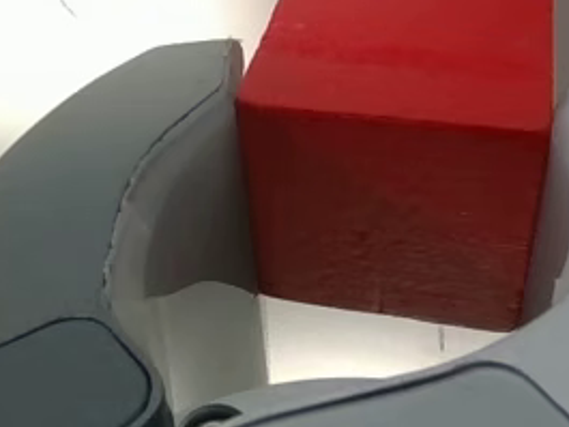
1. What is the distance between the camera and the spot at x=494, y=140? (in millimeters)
103
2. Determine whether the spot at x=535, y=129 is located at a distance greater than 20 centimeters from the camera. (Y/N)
N
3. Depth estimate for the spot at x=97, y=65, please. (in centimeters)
22.0
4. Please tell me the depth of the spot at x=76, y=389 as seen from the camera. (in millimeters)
70
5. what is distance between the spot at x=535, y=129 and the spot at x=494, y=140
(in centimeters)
0.5
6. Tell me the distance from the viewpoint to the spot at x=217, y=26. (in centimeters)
20.3
